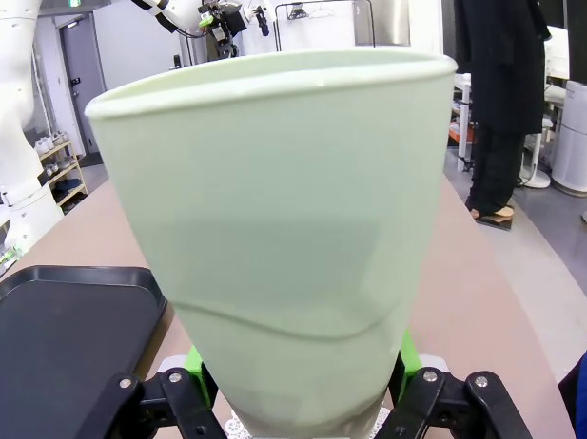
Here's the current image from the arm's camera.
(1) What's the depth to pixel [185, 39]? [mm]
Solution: 3405mm
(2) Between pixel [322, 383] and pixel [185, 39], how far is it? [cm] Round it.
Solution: 410cm
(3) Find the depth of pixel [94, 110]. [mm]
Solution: 54mm
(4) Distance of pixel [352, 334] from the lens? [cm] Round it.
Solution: 8cm
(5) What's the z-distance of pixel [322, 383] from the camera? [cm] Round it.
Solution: 9cm
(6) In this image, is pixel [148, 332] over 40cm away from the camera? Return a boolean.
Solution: False
